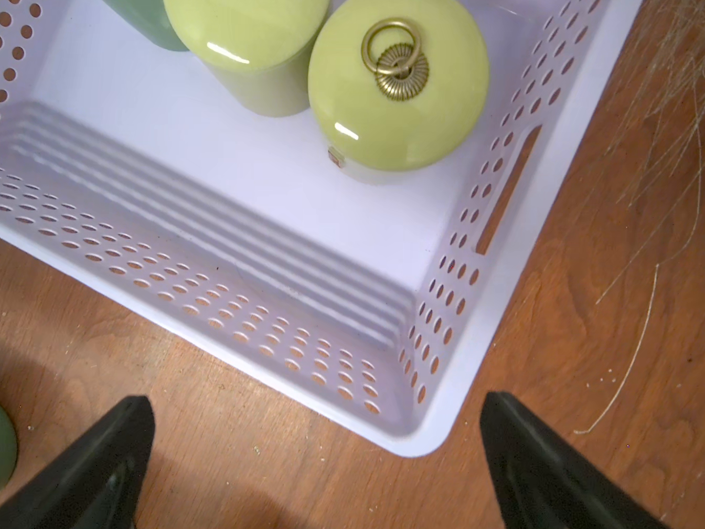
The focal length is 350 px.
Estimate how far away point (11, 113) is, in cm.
24.8
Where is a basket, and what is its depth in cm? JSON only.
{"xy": [64, 132], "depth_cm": 25.4}
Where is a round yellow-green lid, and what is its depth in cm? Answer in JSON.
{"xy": [393, 134], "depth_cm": 15.3}
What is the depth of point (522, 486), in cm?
8.1
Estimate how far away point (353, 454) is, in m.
0.240
